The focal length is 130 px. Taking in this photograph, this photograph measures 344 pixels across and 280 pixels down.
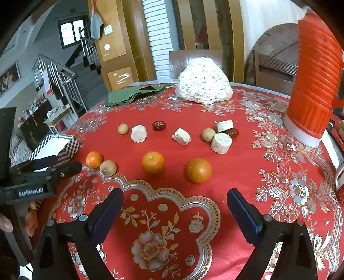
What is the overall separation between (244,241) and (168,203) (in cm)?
10.9

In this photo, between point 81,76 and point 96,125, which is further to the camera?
point 81,76

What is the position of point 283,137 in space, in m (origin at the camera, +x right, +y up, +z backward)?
(0.239, 0.034, -0.213)

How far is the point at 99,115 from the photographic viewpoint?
39.1cm

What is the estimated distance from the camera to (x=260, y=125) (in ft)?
0.807

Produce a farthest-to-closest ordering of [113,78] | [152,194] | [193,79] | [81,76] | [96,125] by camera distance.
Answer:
[81,76] > [113,78] > [96,125] > [193,79] > [152,194]

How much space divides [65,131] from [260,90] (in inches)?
30.19

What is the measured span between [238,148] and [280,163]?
0.280 ft

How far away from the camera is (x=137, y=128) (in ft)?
0.801

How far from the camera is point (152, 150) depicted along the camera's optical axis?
0.770ft

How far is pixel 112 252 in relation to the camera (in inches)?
4.64

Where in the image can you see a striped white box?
(55,148)

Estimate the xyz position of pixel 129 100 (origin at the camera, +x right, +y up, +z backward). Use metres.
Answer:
(-0.151, 0.182, -0.413)

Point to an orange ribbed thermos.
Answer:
(314, 79)

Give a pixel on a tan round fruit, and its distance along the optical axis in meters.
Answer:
(108,167), 0.190 meters

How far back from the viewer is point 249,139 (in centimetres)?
22.1

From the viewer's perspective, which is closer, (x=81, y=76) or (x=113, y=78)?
(x=113, y=78)

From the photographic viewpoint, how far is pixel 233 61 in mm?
696

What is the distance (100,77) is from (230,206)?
10.979 feet

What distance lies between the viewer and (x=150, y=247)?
0.405 feet
